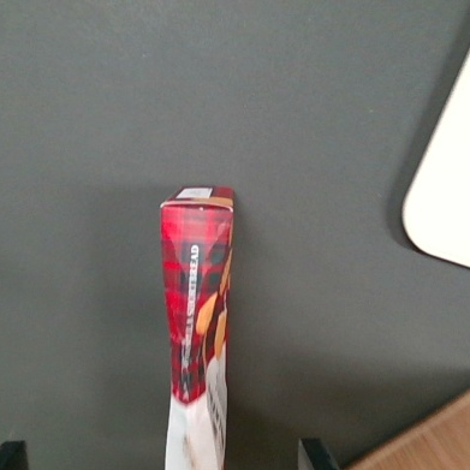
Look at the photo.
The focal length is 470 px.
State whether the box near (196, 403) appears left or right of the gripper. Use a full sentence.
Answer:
With the gripper as reference, the box near (196, 403) sits to the right.
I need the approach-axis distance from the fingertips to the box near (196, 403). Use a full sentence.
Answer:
The approach depth from the fingertips to the box near (196, 403) is about 118 mm.
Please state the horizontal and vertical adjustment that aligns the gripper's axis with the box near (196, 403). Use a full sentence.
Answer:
In gripper coordinates, pointing the fingers straight at the box near (196, 403) calls for a shift of 14 mm right and 34 mm down.
